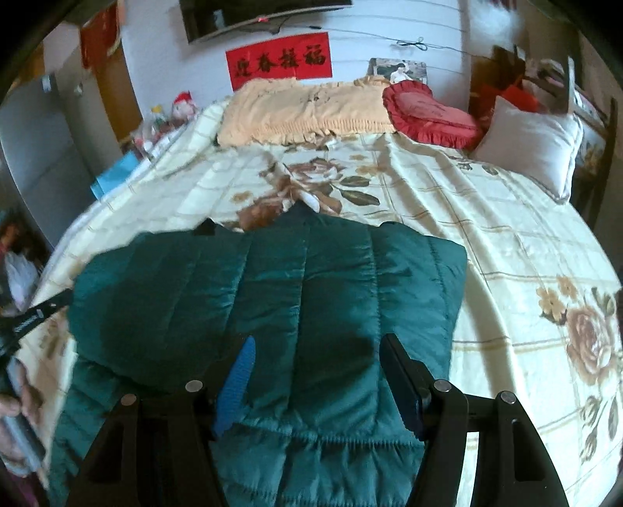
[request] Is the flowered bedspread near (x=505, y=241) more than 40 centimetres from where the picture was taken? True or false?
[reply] False.
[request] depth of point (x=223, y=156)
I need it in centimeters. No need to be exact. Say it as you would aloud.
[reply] Sixty-one centimetres.
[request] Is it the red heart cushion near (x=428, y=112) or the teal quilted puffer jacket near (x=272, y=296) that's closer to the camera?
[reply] The teal quilted puffer jacket.
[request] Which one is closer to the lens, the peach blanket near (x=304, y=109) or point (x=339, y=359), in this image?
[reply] Point (x=339, y=359).
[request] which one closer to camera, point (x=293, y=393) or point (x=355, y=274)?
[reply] Point (x=293, y=393).
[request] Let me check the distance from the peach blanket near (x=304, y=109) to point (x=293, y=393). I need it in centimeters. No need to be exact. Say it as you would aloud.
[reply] Eighty-seven centimetres.
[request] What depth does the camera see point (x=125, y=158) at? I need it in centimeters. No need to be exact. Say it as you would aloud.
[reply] Seventy centimetres.
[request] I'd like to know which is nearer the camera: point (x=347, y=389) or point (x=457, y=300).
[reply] Point (x=347, y=389).
